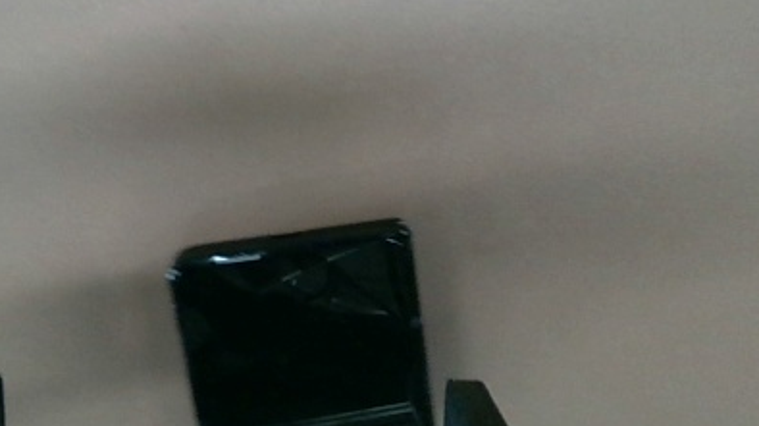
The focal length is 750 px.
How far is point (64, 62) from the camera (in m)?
0.21
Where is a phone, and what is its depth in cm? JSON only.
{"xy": [299, 324], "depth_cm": 21.7}
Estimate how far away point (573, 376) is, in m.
0.23
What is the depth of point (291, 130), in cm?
21.5
